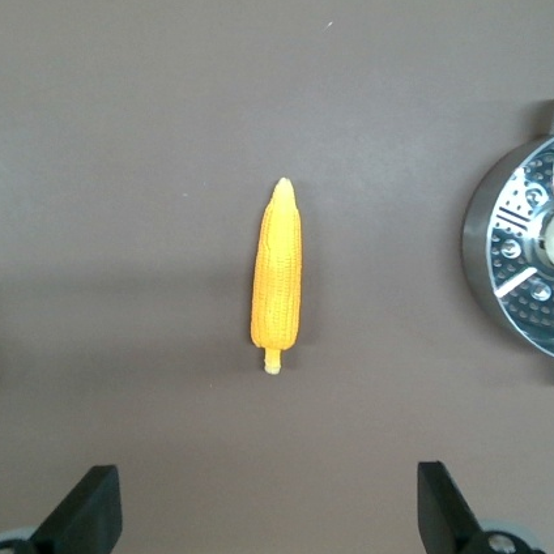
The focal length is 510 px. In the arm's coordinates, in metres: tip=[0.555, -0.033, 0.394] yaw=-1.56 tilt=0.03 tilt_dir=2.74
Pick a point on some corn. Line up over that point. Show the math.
Corn: at (276, 301)
Spot straight below the gripper: (294, 293)
Error right in the image ≈ -0.018 m
Error up in the image ≈ -0.007 m
Image right, in the arm's axes = (cos(yaw), sin(yaw)) = (cos(-1.56), sin(-1.56)) = (0.011, -1.000)
Image up, in the arm's axes = (-sin(yaw), cos(yaw)) = (1.000, 0.011)
Move = error right × image right + error up × image up = -0.018 × (0.011, -1.000) + (-0.007) × (1.000, 0.011) = (-0.007, 0.018) m
Target = tip + move = (0.555, -0.033) + (-0.007, 0.018) = (0.548, -0.015) m
Length of the move = √((-0.007)² + 0.018²) = 0.019 m
Lined up already (within 0.02 m)? 0.019 < 0.02, so yes
